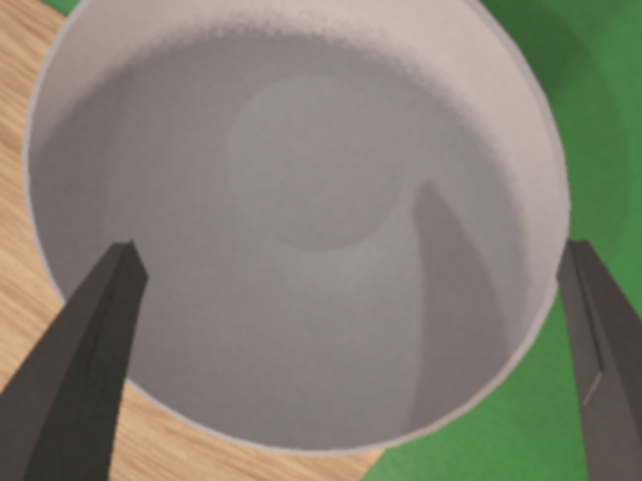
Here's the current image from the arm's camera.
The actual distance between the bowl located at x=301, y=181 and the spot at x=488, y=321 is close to 99 mm.
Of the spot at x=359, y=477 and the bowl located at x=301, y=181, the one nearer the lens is the bowl located at x=301, y=181.
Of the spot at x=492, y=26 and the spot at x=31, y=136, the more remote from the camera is the spot at x=31, y=136.
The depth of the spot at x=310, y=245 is 276 mm.
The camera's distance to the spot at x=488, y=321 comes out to 222 mm.
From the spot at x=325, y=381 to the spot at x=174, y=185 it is 106 mm.
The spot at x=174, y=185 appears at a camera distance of 268 mm.
